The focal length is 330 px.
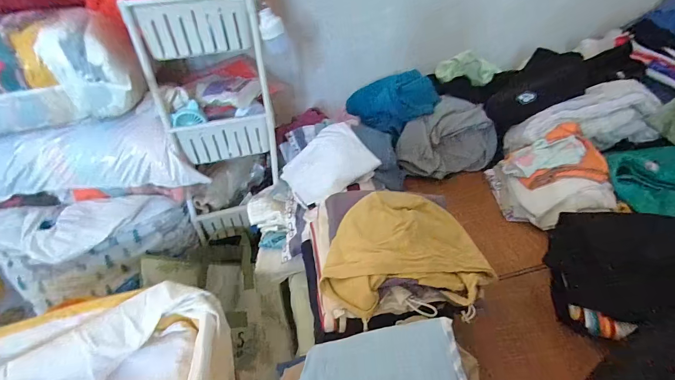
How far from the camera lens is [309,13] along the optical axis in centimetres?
122.5

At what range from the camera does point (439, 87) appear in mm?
1155

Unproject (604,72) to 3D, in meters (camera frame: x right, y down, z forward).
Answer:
(0.835, -0.368, 1.031)

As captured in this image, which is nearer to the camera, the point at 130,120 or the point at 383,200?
the point at 383,200

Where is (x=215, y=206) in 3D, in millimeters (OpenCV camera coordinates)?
(-375, 52, 1018)

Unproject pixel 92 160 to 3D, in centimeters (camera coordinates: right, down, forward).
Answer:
(-62.6, -7.5, 84.2)

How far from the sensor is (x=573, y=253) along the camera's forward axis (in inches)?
27.77

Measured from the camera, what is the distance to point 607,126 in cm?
101.4

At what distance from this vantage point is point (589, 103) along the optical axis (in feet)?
3.059

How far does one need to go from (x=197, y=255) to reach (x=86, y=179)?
1.132ft

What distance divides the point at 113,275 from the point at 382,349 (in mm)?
811

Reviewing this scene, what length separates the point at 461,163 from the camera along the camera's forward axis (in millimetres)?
1071

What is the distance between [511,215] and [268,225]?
64.4 cm

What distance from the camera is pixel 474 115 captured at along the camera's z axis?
1.031m

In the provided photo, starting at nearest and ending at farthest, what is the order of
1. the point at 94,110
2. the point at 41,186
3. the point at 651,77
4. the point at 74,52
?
the point at 74,52 → the point at 94,110 → the point at 41,186 → the point at 651,77

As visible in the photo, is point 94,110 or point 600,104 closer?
point 94,110

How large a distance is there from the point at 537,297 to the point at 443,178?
1.483ft

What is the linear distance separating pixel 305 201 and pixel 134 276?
0.535 metres

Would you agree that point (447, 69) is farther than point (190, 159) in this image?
Yes

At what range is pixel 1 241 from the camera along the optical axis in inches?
32.31

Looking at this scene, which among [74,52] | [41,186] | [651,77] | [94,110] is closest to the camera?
[74,52]

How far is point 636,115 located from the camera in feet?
3.158

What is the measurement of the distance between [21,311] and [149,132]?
0.804m
